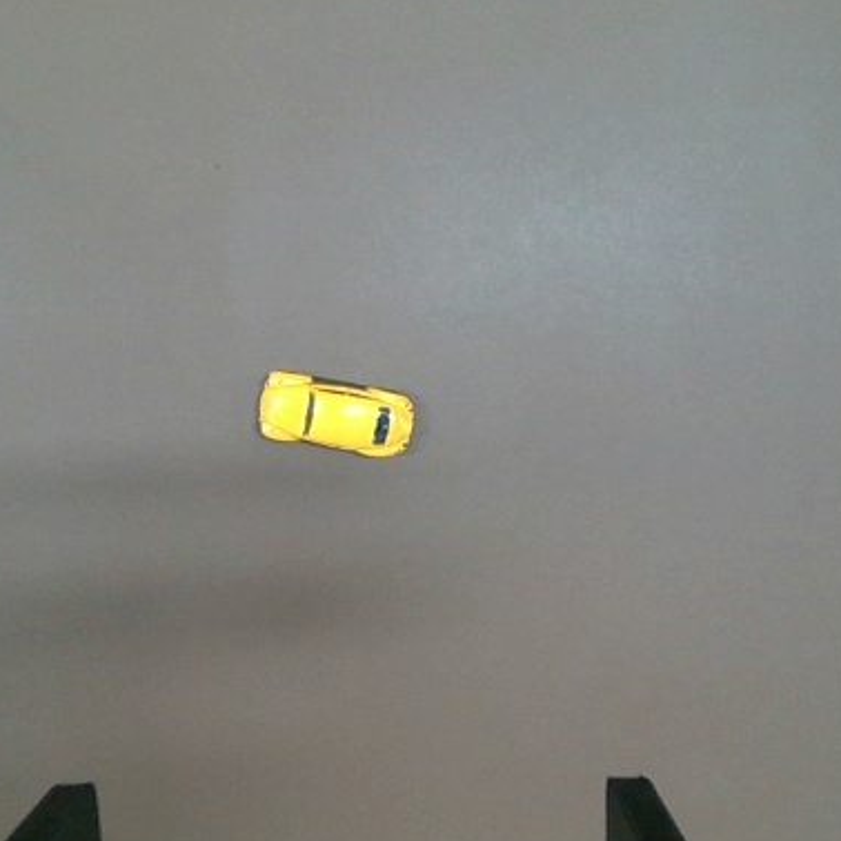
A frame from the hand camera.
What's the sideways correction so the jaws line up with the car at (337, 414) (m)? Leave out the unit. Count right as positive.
-0.035
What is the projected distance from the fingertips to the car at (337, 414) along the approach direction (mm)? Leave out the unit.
418
